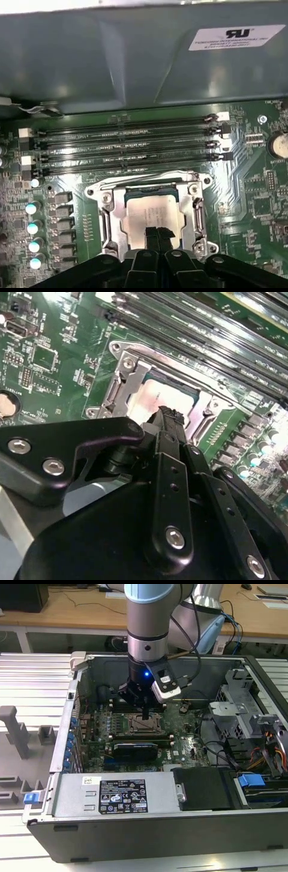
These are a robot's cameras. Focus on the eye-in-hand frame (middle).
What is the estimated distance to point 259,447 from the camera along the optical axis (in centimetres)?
19.4

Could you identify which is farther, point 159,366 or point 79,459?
point 159,366

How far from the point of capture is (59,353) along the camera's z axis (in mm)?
170

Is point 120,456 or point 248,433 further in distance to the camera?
point 248,433

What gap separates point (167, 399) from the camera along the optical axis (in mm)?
173

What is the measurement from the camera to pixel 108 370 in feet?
0.57

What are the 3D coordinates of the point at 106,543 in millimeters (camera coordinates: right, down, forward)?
(-10, 28, 61)

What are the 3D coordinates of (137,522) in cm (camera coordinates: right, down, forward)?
(-0.2, 2.6, 7.1)

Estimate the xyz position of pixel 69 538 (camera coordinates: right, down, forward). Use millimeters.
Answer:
(-18, 25, 58)

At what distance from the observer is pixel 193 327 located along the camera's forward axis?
0.15m

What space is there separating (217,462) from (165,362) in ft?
0.31

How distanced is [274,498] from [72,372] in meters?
0.21

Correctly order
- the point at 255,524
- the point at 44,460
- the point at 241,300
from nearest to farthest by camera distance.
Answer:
1. the point at 44,460
2. the point at 255,524
3. the point at 241,300

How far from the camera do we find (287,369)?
0.16 m

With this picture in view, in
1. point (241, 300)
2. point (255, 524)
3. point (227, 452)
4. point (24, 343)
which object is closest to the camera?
point (255, 524)

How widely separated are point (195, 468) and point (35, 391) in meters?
0.14

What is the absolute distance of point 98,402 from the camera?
188 millimetres

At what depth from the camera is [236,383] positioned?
6.66 inches

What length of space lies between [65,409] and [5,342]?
2.43 inches

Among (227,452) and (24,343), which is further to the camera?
(227,452)

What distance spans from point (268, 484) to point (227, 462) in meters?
0.05

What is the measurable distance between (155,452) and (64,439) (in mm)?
38

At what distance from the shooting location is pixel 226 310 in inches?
5.73
